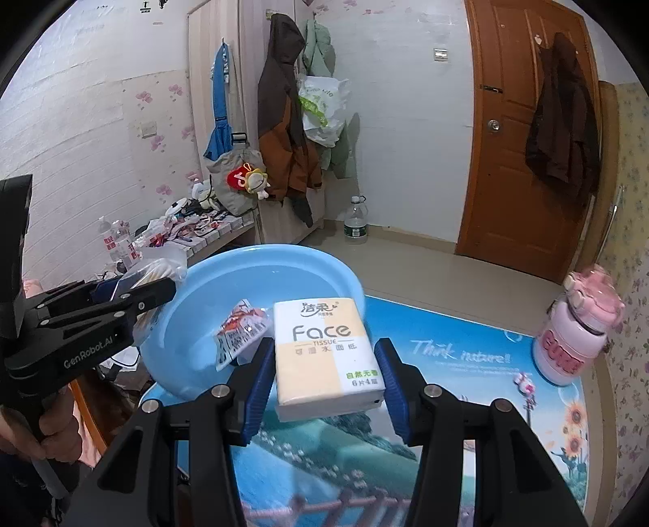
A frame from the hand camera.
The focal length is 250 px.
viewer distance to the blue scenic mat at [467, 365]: 26.7 cm.
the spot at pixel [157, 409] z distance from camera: 5.9 cm.
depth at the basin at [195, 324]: 30.2 cm.
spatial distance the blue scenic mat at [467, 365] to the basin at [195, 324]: 36.4 cm.
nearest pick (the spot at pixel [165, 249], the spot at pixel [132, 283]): The spot at pixel [132, 283].
